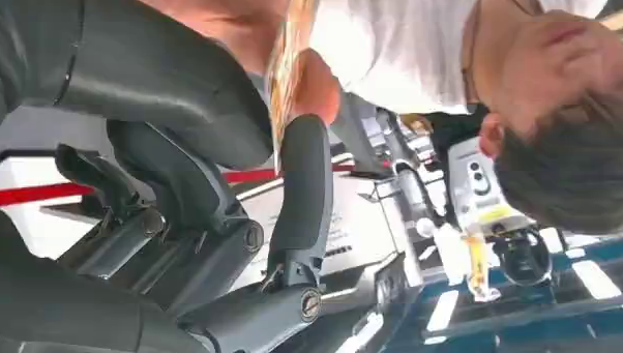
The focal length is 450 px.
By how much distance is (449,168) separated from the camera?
1.866 meters

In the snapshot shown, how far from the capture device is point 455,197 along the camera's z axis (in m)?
1.863

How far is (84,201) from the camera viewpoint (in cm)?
128.3

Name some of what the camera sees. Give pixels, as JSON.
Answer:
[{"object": "thin card", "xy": [293, 28]}]

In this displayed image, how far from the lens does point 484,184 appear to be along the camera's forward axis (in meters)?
1.812

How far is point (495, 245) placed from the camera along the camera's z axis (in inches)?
73.36

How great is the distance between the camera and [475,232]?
1.849 metres

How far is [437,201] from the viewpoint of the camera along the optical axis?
199.2 centimetres
